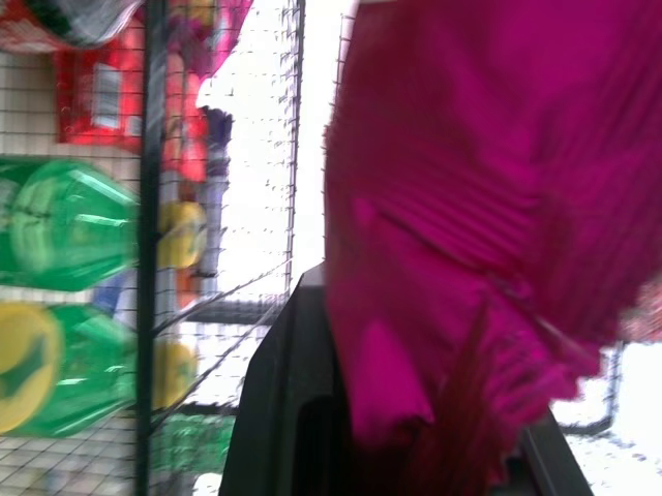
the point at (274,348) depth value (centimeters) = 6.6
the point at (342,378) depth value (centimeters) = 6.1
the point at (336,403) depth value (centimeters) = 6.1
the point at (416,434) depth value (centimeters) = 5.8
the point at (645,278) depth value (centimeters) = 5.6
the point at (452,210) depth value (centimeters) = 5.8
